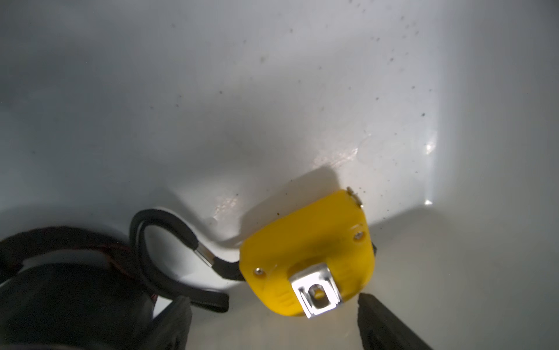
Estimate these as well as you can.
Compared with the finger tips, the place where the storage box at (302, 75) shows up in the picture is higher.
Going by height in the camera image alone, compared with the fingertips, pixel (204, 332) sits lower.
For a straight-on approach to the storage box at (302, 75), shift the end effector 10 millimetres right and 90 millimetres up.
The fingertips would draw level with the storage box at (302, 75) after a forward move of 12 millimetres.
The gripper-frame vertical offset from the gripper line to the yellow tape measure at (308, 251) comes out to 30 millimetres up.
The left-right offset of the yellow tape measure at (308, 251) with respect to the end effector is 15 millimetres right.
